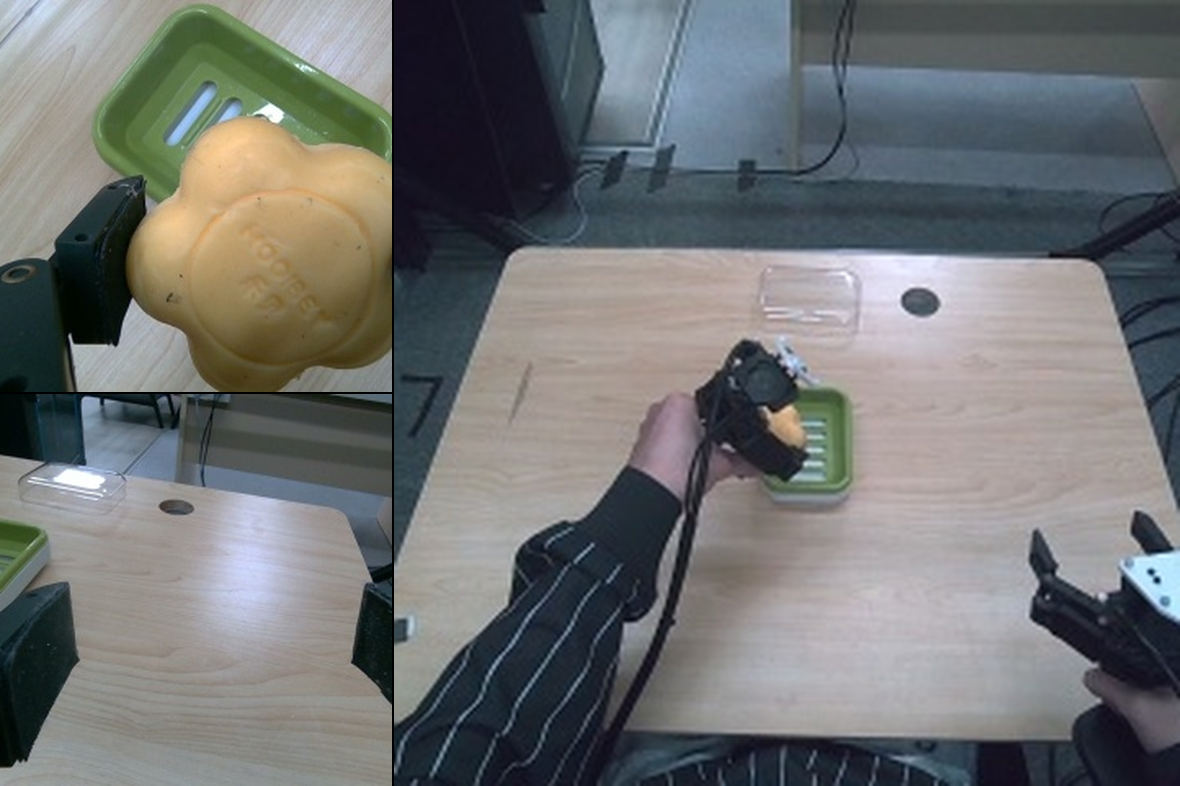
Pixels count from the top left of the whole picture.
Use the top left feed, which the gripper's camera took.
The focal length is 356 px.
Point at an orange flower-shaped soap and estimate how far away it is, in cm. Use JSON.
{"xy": [272, 262], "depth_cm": 6.2}
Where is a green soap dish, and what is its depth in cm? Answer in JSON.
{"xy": [203, 90], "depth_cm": 19.0}
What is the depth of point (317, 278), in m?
0.062
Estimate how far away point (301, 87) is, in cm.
16.8
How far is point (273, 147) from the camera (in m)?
0.063
